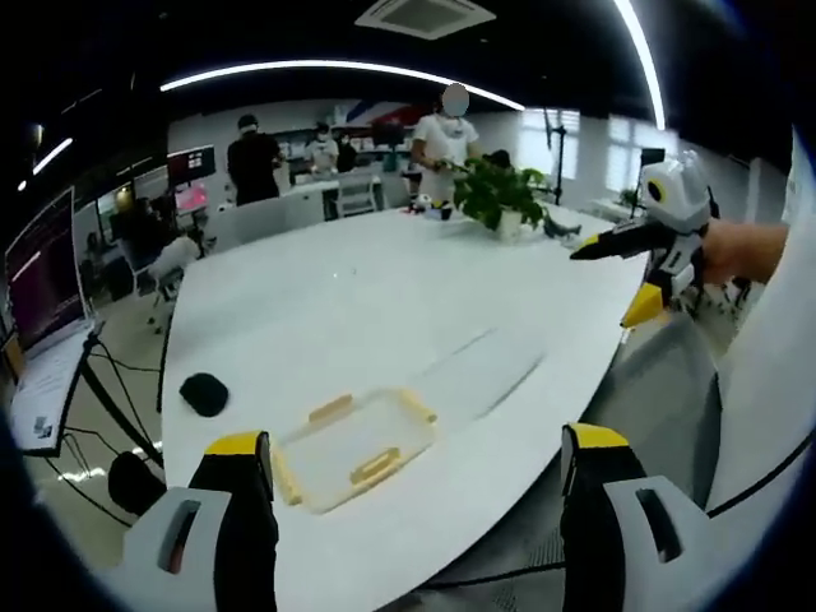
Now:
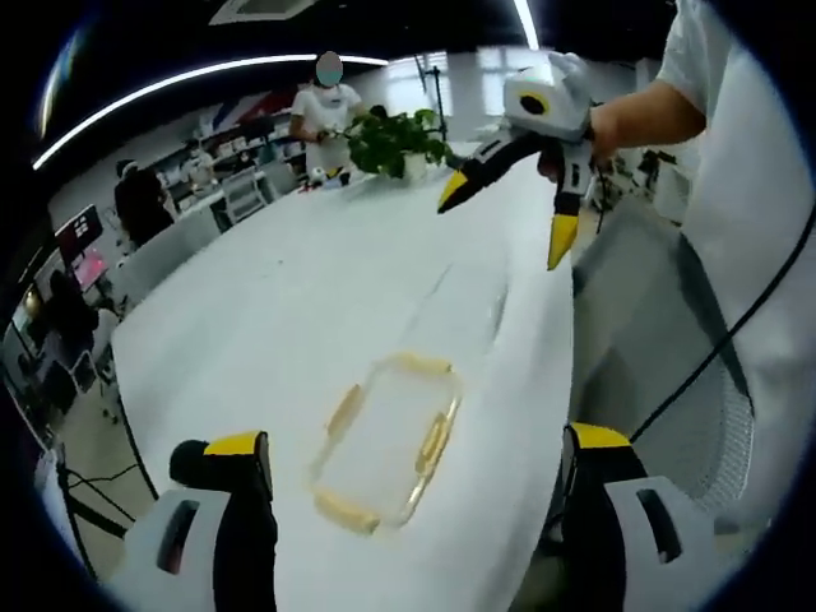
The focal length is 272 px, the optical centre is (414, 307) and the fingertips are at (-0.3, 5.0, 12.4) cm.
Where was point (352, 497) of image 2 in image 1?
[295, 473]
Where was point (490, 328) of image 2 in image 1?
[493, 399]
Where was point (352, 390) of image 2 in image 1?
[344, 397]
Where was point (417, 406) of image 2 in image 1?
[384, 435]
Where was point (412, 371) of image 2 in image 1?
[400, 408]
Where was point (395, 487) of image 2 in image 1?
[332, 484]
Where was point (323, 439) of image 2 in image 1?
[304, 422]
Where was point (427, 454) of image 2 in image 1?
[366, 473]
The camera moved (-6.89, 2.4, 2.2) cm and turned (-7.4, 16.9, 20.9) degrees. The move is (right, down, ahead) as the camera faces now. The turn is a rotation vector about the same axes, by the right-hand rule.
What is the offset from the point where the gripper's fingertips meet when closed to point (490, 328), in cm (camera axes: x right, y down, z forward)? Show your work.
In image 1: (493, 399)
Lens distortion: too large to triangulate
Depth ≈ 34.8 cm
Right of the camera ≈ 10.0 cm
Down from the camera ≈ 2.8 cm
Offset = (right, down, depth) - fingertips = (10.0, 2.8, 34.8) - (-0.3, 5.0, 12.4) = (10.3, -2.2, 22.4) cm
Between the fingers? no
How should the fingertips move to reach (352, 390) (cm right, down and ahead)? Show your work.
In image 1: (344, 397)
Lens distortion: small
Corrected for the turn = (344, 397) rotated by (7.4, -16.9, -20.9) degrees = (291, 402)
Parallax in x = 291 - 352 = -61 px
Pixels from centre = 291 - 414 = -123 px
Depth = (focal length × move right - pixels from centre × move ahead) / parallax = (272 × (-6.89) - (-123) × 2.2) / (-61) = (-1874.08 - (-270.6)) / (-61) = -1603.48 / (-61) = 26.3 cm
Right of the camera ≈ -6.3 cm
Down from the camera ≈ 8.5 cm
Offset = (right, down, depth) - fingertips = (-6.3, 8.5, 26.3) - (-0.3, 5.0, 12.4) = (-6.0, 3.5, 13.9) cm
Between the fingers? no
